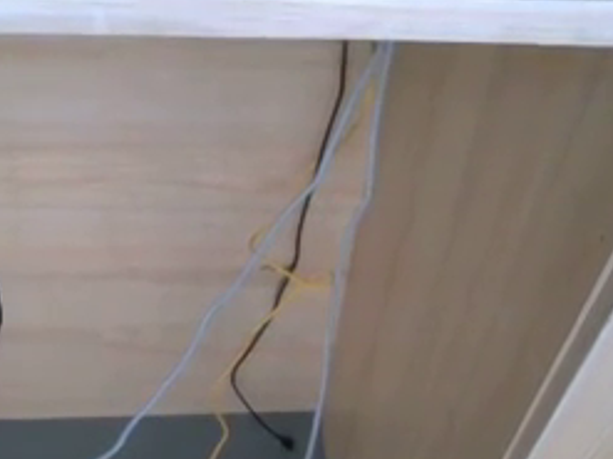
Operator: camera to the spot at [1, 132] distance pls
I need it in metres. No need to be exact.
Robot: 0.91
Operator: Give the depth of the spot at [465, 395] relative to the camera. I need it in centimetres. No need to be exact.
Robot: 64
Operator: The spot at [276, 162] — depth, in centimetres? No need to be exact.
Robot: 97
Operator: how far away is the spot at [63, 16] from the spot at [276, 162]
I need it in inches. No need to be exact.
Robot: 27
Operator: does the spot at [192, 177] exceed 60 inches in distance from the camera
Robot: no
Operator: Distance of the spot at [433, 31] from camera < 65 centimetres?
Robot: yes
